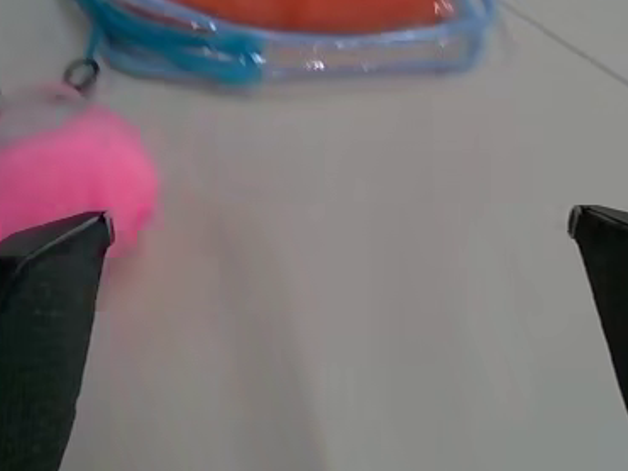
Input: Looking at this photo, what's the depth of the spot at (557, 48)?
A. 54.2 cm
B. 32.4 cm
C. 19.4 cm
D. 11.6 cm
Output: B. 32.4 cm
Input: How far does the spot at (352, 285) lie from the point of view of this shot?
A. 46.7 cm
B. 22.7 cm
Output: B. 22.7 cm
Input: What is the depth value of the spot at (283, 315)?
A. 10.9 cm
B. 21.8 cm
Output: B. 21.8 cm
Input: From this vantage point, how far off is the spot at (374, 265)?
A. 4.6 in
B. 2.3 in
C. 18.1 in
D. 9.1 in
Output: D. 9.1 in
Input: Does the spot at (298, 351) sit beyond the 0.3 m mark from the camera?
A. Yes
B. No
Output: B. No
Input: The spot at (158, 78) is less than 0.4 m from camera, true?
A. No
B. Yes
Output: B. Yes
